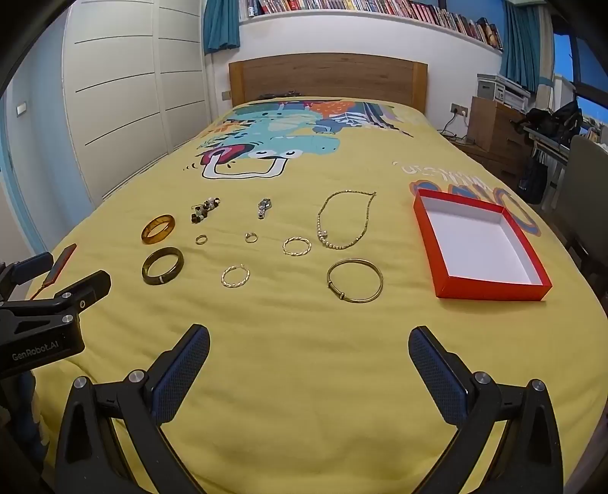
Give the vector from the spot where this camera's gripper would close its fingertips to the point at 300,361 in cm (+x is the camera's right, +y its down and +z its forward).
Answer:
(-0.9, 5.8, 7.5)

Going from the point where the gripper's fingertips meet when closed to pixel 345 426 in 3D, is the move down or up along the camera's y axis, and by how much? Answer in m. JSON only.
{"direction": "down", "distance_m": 0.098}

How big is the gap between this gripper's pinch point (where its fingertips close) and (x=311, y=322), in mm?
110

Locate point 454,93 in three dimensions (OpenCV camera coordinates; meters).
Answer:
(1.188, -1.357, 1.280)

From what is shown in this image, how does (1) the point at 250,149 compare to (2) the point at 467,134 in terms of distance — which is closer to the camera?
(1) the point at 250,149

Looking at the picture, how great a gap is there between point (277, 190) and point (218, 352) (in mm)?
330

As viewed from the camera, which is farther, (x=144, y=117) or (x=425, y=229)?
(x=144, y=117)

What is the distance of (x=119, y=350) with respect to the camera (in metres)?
0.207

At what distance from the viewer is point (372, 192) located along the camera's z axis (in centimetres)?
42.3

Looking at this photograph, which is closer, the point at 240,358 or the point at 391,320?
the point at 240,358

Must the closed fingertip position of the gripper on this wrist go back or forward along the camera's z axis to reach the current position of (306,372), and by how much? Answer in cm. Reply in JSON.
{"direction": "forward", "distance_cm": 6.6}

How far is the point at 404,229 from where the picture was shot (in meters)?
0.339

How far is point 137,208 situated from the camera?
476 millimetres

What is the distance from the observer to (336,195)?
0.418 meters

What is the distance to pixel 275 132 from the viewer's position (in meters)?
0.880

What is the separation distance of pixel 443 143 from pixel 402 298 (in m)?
1.031

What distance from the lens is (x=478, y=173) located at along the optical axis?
0.578 m

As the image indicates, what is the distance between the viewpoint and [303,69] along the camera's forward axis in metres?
1.357

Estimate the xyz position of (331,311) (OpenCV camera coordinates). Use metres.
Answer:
(0.024, 0.055, 0.246)

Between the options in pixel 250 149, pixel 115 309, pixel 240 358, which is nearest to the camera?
pixel 240 358

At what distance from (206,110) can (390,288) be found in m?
2.165

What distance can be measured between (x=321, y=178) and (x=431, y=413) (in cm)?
45.5

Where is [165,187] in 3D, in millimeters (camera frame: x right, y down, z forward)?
(-401, -201, 544)

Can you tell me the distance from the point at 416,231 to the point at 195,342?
338mm

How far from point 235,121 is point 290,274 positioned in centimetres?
130.4

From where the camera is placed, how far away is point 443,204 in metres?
0.364

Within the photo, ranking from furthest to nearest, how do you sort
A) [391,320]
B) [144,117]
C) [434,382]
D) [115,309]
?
1. [144,117]
2. [115,309]
3. [391,320]
4. [434,382]
